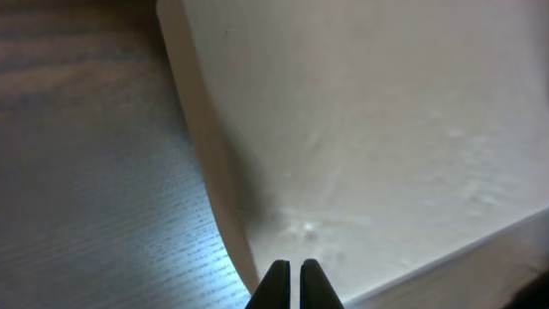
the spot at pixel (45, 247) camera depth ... 20 cm.
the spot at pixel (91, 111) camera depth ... 20 cm.
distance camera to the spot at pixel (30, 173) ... 19 cm.
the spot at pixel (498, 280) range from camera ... 36 cm.
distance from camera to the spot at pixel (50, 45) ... 19 cm.
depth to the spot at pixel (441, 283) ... 33 cm.
